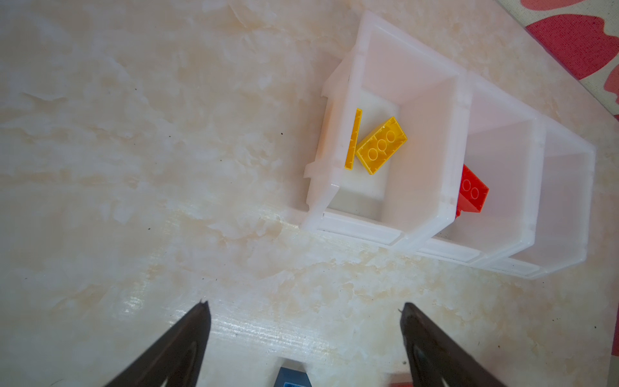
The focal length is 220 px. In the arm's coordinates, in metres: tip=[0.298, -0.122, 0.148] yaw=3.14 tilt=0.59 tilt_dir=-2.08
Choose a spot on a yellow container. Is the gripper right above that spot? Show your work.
Yellow container: at (355, 231)
Spot straight below the gripper: (261, 247)
Error right in the picture ≈ 0.087 m
Error up in the picture ≈ 0.016 m
Picture right, in the arm's axes = (cos(yaw), sin(yaw)) = (cos(3.14), sin(3.14)) = (-1.000, 0.002)
Picture up, in the arm's axes = (-sin(yaw), cos(yaw)) = (-0.002, -1.000)
Move = error right * picture right + error up * picture up = 0.087 * (-1.000, 0.002) + 0.016 * (-0.002, -1.000) = (-0.087, -0.016) m
Goal = tip + move = (0.298, -0.122) + (-0.087, -0.016) = (0.211, -0.138) m
Length of the move = sqrt((-0.087)^2 + (-0.016)^2) = 0.088 m
Lined up (within 0.02 m)? 0.088 >= 0.02, so no
